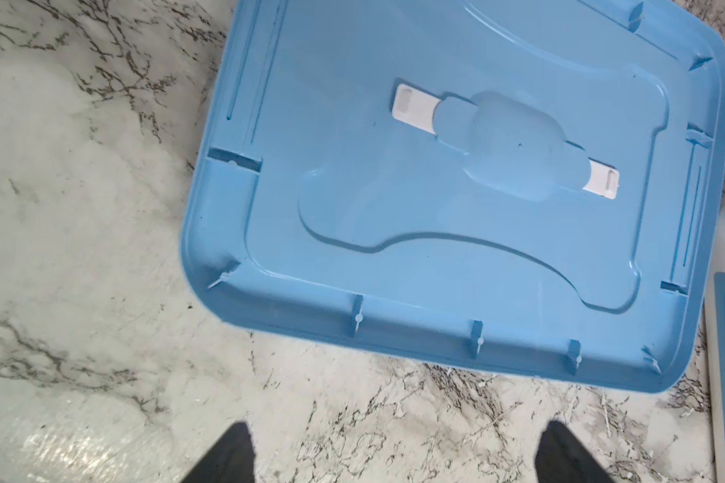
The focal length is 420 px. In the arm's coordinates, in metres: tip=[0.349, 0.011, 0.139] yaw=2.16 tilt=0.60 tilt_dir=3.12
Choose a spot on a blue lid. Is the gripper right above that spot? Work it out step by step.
Blue lid: pixel (458, 146)
Where the gripper would land: (297, 321)
Offset right in the picture ≈ 0.092 m
Offset up in the picture ≈ 0.085 m
Picture right, in the arm's axes = (cos(yaw), sin(yaw)) = (cos(2.16), sin(2.16)) = (-0.556, 0.831)
Picture up, in the arm's axes = (-sin(yaw), cos(yaw)) = (-0.831, -0.556)
Move = offset right · picture right + offset up · picture up = 0.092 · (-0.556, 0.831) + 0.085 · (-0.831, -0.556) = (-0.122, 0.029) m
New position = tip + move = (0.349, 0.011) + (-0.122, 0.029) = (0.227, 0.040) m
Length of the move = √((-0.122)² + 0.029²) = 0.125 m
Lined up (within 0.02 m)? 0.125 ≥ 0.02, so no
